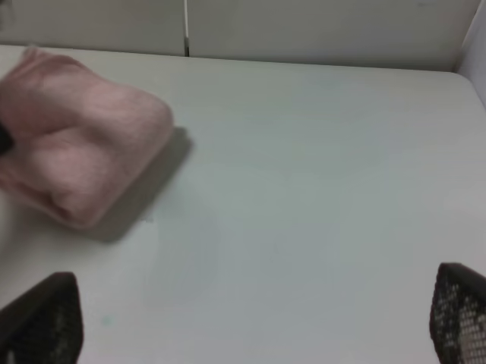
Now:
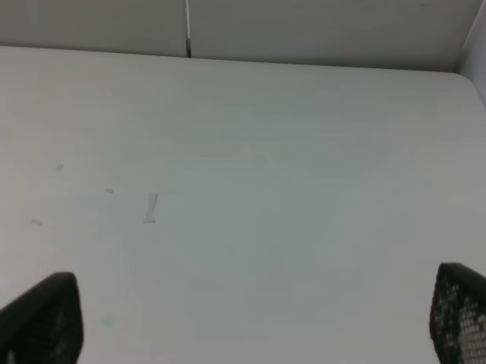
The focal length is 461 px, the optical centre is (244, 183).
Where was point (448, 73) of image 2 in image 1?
[446, 72]
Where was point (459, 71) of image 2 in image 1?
[457, 71]
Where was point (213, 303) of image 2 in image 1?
[213, 303]
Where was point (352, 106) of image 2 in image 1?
[351, 105]
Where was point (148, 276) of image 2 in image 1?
[147, 276]
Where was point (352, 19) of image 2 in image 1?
[351, 18]
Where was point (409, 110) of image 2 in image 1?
[408, 109]
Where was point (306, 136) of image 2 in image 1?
[305, 136]
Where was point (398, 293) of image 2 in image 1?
[397, 293]
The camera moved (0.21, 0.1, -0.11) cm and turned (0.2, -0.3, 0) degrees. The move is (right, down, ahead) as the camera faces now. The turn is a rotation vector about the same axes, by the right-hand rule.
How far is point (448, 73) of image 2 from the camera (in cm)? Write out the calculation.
In image 1: (446, 72)
Lens distortion: small
Without the rotation = (446, 72) rotated by (-0.2, 0.3, 0) degrees = (449, 73)
Disparity in x = 449 − 448 = 1 px, too small to triangulate
Depth ≈ 67.4 cm
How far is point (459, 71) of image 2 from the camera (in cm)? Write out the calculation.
In image 1: (457, 71)
Lens distortion: small
Without the rotation = (457, 71) rotated by (-0.2, 0.3, 0) degrees = (460, 72)
Disparity in x = 460 − 459 = 1 px, too small to triangulate
Depth ≈ 69.6 cm
